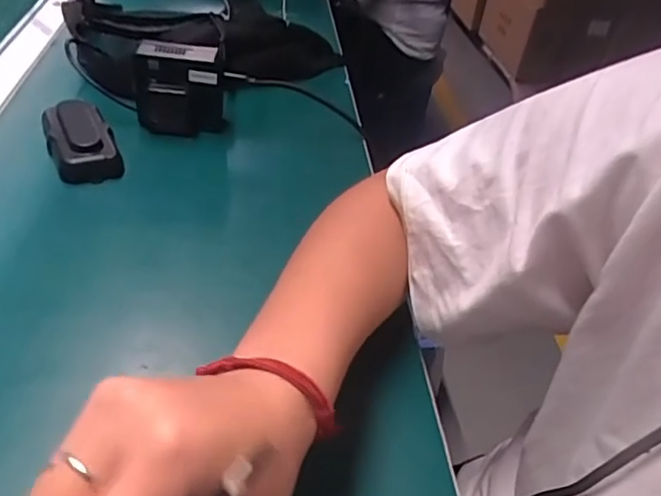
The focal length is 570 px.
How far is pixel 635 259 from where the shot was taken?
0.22m

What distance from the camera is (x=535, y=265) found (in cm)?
25.8

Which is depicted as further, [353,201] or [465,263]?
[353,201]

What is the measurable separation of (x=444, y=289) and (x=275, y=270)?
16.2 centimetres

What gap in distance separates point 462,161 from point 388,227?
0.203 feet

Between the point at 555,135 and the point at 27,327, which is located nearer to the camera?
the point at 555,135

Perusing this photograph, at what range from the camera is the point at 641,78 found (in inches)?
8.96

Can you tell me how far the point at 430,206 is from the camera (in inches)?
12.64

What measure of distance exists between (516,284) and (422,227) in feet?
0.23

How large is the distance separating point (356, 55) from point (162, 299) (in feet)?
3.05

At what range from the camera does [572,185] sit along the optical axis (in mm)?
234

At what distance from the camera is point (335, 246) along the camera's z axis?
339mm

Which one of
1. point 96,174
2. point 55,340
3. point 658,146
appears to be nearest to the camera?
point 658,146

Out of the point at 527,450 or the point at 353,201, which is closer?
the point at 527,450

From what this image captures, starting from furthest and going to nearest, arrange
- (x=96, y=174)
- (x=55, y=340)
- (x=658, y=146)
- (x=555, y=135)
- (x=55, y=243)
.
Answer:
(x=96, y=174) → (x=55, y=243) → (x=55, y=340) → (x=555, y=135) → (x=658, y=146)

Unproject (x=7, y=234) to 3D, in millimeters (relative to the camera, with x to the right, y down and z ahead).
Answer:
(-228, -10, 405)

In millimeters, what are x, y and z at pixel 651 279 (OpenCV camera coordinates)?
(126, 13, 225)

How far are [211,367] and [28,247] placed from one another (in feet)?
0.74

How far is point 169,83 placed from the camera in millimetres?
515

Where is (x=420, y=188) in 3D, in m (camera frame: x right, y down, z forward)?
(0.051, -0.034, 0.327)

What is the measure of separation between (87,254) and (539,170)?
305 mm

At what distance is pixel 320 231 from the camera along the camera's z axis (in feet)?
1.16

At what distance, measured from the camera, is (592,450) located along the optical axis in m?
0.27
